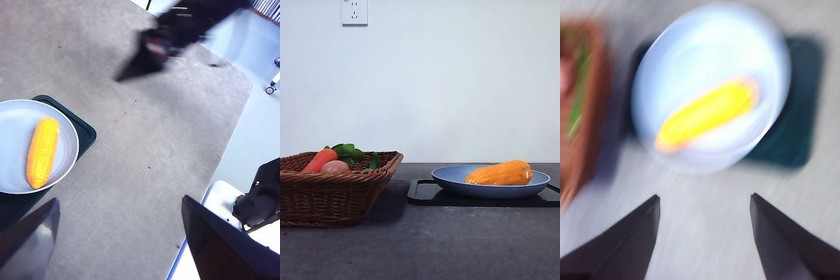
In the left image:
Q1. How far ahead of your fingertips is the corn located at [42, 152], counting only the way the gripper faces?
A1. That'd be 33.8 cm.

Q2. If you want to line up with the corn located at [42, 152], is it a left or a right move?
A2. Hmm, left.

